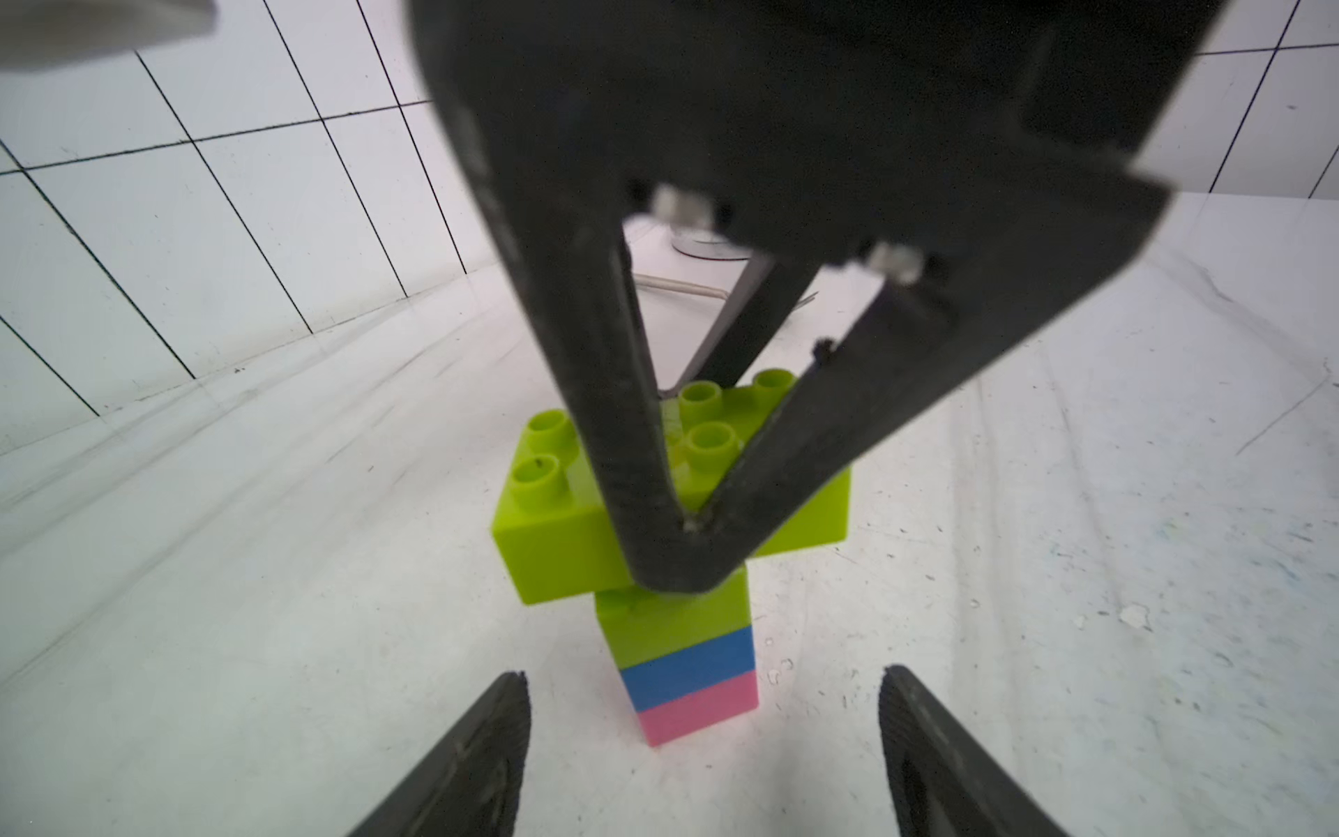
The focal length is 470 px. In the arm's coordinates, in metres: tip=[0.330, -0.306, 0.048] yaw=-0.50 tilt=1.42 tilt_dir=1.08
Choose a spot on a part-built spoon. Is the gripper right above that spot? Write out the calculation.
Part-built spoon: at (681, 637)
Spot straight below the gripper: (711, 760)
Error right in the picture ≈ -0.002 m
Error up in the picture ≈ 0.007 m
Picture right, in the arm's axes = (cos(yaw), sin(yaw)) = (cos(-0.50), sin(-0.50)) = (0.878, -0.479)
Picture up, in the arm's axes = (-sin(yaw), cos(yaw)) = (0.479, 0.878)
Move = error right × picture right + error up × picture up = -0.002 × (0.878, -0.479) + 0.007 × (0.479, 0.878) = (0.002, 0.007) m
Goal = tip + move = (0.330, -0.306) + (0.002, 0.007) = (0.332, -0.299) m
Length of the move = √(0.002² + 0.007²) = 0.007 m
Lined up (within 0.02 m)? 0.007 < 0.02, so yes
